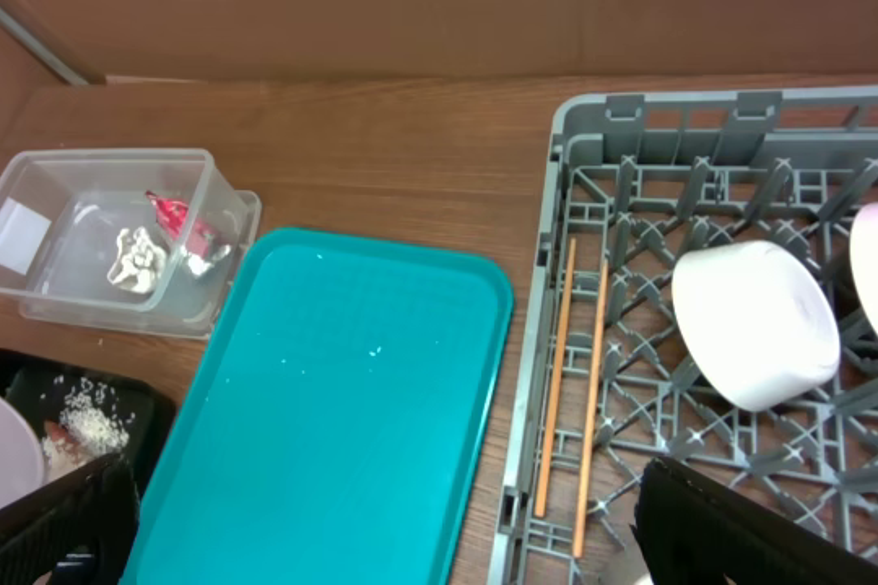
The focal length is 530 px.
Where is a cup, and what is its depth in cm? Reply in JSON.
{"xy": [753, 309], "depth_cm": 32.7}
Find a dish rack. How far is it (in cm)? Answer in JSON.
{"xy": [800, 137], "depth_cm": 41.5}
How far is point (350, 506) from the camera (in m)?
0.464
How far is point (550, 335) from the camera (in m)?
0.451
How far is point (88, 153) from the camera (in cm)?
63.4
